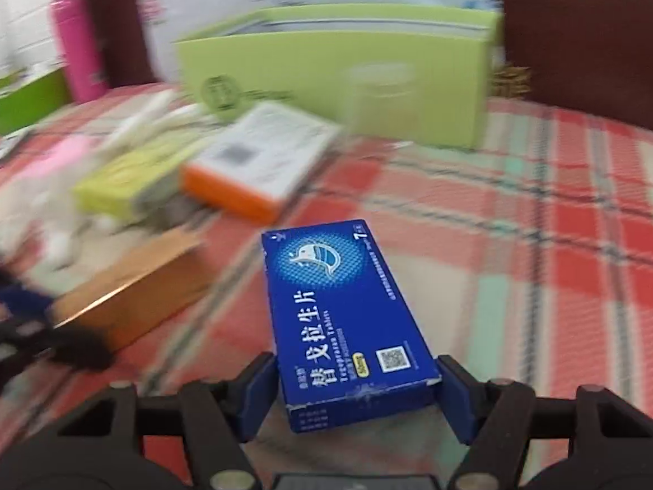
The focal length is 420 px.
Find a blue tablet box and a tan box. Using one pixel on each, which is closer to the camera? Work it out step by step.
Blue tablet box: pixel (354, 356), depth ≈ 12.7 cm
Tan box: pixel (164, 273), depth ≈ 18.6 cm
Compare the depths: 12.7 < 18.6
Closer to the camera: blue tablet box
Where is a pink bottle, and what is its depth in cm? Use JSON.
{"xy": [71, 19], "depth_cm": 46.6}
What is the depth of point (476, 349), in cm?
18.1
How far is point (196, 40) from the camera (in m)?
0.32
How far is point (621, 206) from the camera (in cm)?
25.1
